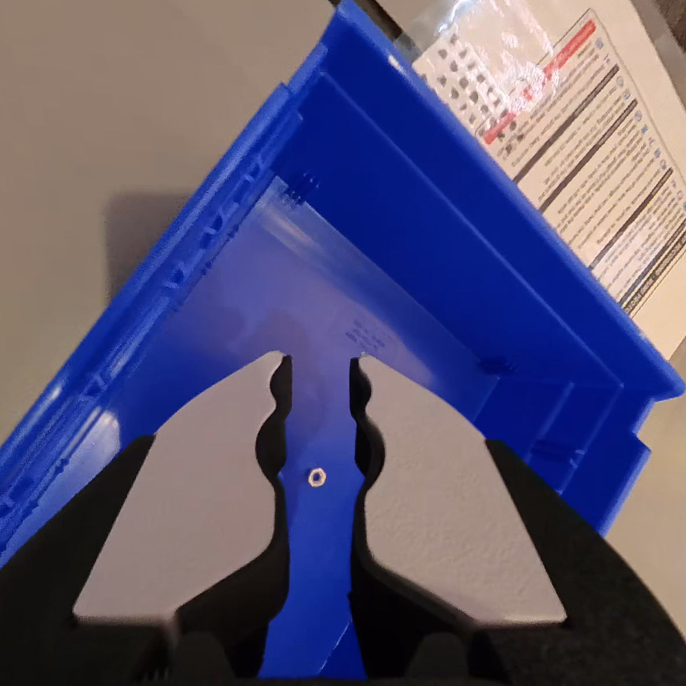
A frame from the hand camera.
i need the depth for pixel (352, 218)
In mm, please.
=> 246 mm
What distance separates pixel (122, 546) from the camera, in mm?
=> 66 mm
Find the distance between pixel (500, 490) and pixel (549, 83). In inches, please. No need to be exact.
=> 13 in
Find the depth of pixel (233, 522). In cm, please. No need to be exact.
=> 7 cm
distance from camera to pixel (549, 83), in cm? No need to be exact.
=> 32 cm
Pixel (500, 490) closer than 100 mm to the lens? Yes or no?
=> yes
